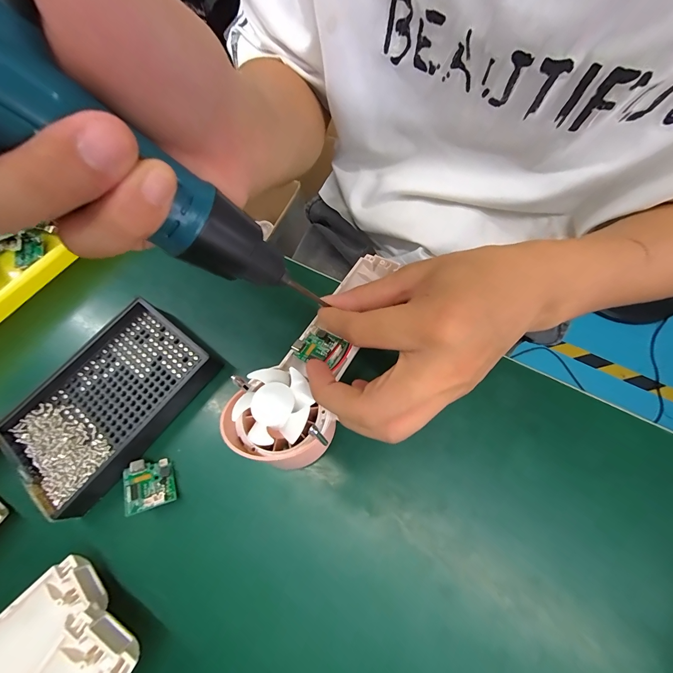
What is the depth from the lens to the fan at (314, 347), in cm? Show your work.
Edge pixels: (364, 256), (281, 469)
Physical span parallel to the image plane ≈ 16.4 cm
Span in pixels = √((364 − 281)² + (469 − 256)²) = 229 px
Focal length ≈ 310 px
Depth = focal length × physical span ÷ span in pixels = 310 × 16.4 ÷ 229 = 22.2 cm
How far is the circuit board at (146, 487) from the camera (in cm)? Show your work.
Edge pixels: (142, 459), (142, 512)
Physical span parallel to the image plane ≈ 3.6 cm
Span in pixels = 512 − 459 = 53 px
Depth = focal length × physical span ÷ span in pixels = 310 × 3.6 ÷ 53 = 21.1 cm
